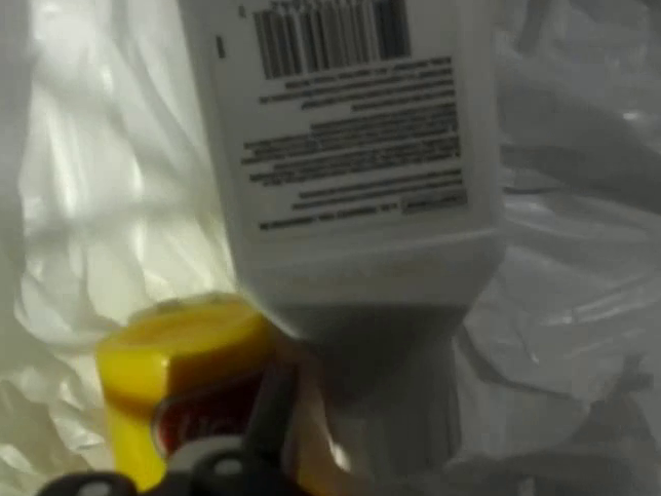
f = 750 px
camera-nearest of the spot at pixel (154, 14) and the spot at pixel (409, 117): the spot at pixel (409, 117)
the white labelled bottle seen at (347, 122) camera depth: 5.4 inches
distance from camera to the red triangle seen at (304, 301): no red triangle visible
